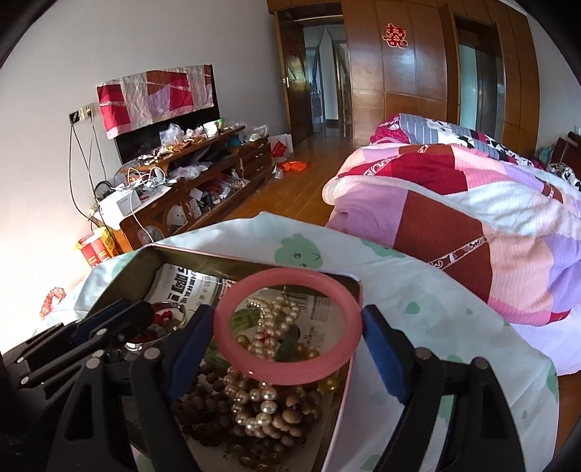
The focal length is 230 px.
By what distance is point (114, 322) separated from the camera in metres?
0.096

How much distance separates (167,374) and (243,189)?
167.5cm

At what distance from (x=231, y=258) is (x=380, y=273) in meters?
0.128

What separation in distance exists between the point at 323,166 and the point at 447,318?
2276 mm

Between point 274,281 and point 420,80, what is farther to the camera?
point 420,80

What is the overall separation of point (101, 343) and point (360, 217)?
39.0cm

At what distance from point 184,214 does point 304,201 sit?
842 millimetres

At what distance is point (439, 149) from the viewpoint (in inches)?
20.36

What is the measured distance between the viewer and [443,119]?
1.958 meters

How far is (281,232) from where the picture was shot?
0.248 meters

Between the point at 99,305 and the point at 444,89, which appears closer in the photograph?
the point at 99,305

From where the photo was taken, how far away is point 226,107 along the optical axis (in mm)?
1748

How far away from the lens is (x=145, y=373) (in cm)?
5.5

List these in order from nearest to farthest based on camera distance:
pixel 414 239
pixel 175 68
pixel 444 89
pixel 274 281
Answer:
pixel 274 281
pixel 414 239
pixel 175 68
pixel 444 89

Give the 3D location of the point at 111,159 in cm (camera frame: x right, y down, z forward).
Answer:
(-107.8, -48.6, 99.6)

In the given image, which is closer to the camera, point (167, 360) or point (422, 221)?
point (167, 360)

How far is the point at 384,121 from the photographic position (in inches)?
92.21

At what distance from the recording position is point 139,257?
180 millimetres

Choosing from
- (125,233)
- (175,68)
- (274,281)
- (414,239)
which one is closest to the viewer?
(274,281)

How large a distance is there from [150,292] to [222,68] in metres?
2.124

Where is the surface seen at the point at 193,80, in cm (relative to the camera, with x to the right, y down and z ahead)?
(-68.6, -114.1, 123.3)

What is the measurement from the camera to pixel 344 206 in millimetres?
437

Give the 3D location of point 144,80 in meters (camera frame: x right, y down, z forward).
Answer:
(-0.867, -0.959, 0.903)
